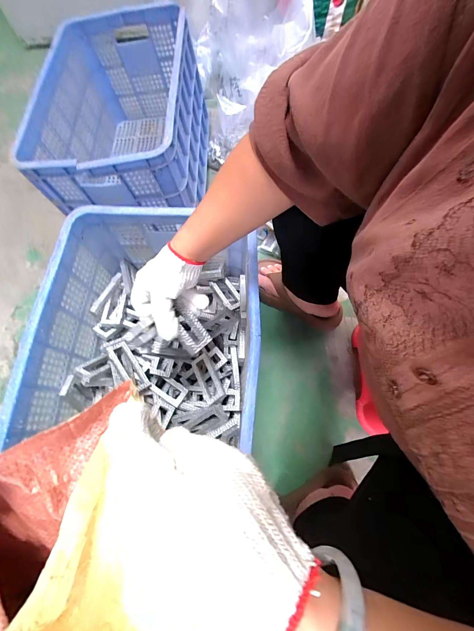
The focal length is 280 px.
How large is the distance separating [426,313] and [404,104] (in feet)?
0.42

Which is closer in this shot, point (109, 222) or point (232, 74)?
point (109, 222)

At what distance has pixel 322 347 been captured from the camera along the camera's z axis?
2.363ft

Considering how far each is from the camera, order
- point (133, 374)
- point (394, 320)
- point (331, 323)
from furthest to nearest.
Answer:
point (331, 323), point (133, 374), point (394, 320)

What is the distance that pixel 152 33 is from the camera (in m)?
0.72

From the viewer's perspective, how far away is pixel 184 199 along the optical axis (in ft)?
2.19

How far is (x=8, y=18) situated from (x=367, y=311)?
1.75 metres

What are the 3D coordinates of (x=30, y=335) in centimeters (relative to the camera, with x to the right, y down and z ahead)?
(-32.3, 3.1, 44.3)

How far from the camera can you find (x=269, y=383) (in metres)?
0.69

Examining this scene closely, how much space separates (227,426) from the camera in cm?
57.0

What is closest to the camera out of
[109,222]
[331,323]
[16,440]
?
[16,440]

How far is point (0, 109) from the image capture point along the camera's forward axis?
0.95 metres

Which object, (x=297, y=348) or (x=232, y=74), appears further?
(x=232, y=74)

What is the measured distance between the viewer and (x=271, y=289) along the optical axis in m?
0.70

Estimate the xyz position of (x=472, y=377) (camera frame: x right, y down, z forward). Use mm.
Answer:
(121, 31, 147)

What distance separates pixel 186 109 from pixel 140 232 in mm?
357

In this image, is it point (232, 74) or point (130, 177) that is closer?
point (130, 177)

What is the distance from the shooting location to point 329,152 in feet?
0.73

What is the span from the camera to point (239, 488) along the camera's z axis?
14.8 cm

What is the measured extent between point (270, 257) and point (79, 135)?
0.63m

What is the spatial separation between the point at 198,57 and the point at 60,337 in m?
1.01

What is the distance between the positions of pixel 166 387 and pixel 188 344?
10.54 inches

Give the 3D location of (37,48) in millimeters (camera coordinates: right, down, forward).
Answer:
(-739, -989, 1023)
